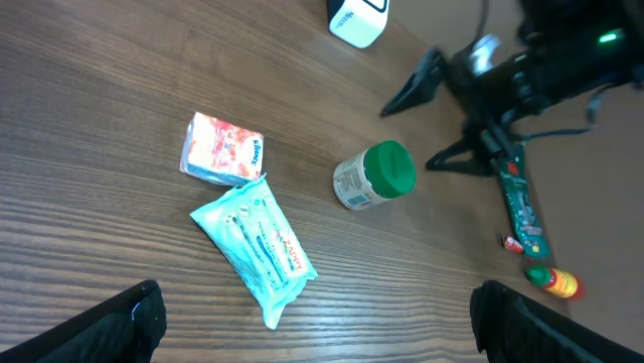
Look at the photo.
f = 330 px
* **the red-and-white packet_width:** 7.2 centimetres.
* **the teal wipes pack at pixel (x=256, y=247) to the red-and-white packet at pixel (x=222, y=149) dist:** 9.5 centimetres.
